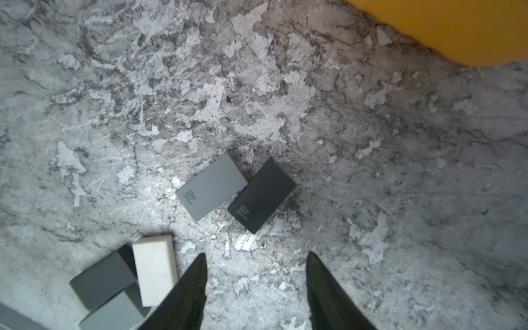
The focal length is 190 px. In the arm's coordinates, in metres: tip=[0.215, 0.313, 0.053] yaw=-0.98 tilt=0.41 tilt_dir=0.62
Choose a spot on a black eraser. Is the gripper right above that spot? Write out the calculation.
Black eraser: pixel (261, 197)
Where the gripper would land: (259, 230)
Gap right in the image ≈ 0.002 m
Gap up in the image ≈ 0.026 m
Image right, in the arm's axes = (cos(yaw), sin(yaw)) = (cos(-0.98), sin(-0.98)) = (0.557, -0.830)
Image up, in the arm's axes = (-sin(yaw), cos(yaw)) = (0.830, 0.557)
Move = gap right × image right + gap up × image up = 0.002 × (0.557, -0.830) + 0.026 × (0.830, 0.557) = (0.023, 0.013) m
Goal = tip + move = (0.215, 0.313) + (0.023, 0.013) = (0.238, 0.326) m
Length of the move = √(0.023² + 0.013²) = 0.026 m
Lined up (within 0.02 m)? 0.026 ≥ 0.02, so no
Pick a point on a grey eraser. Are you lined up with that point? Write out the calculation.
Grey eraser: pixel (211, 187)
Where the gripper would land: (259, 230)
Gap right in the image ≈ -0.033 m
Gap up in the image ≈ 0.032 m
Image right, in the arm's axes = (cos(yaw), sin(yaw)) = (cos(-0.98), sin(-0.98)) = (0.557, -0.830)
Image up, in the arm's axes = (-sin(yaw), cos(yaw)) = (0.830, 0.557)
Move = gap right × image right + gap up × image up = -0.033 × (0.557, -0.830) + 0.032 × (0.830, 0.557) = (0.008, 0.045) m
Goal = tip + move = (0.215, 0.313) + (0.008, 0.045) = (0.223, 0.358) m
Length of the move = √(0.008² + 0.045²) = 0.046 m
Lined up (within 0.02 m)? 0.046 ≥ 0.02, so no
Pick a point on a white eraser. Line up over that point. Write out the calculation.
White eraser: pixel (155, 268)
Where the gripper would land: (259, 230)
Gap right in the image ≈ -0.074 m
Gap up in the image ≈ -0.024 m
Image right, in the arm's axes = (cos(yaw), sin(yaw)) = (cos(-0.98), sin(-0.98)) = (0.557, -0.830)
Image up, in the arm's axes = (-sin(yaw), cos(yaw)) = (0.830, 0.557)
Move = gap right × image right + gap up × image up = -0.074 × (0.557, -0.830) + (-0.024) × (0.830, 0.557) = (-0.061, 0.048) m
Goal = tip + move = (0.215, 0.313) + (-0.061, 0.048) = (0.154, 0.361) m
Length of the move = √((-0.061)² + 0.048²) = 0.078 m
Lined up already (within 0.02 m)? 0.078 ≥ 0.02, so no
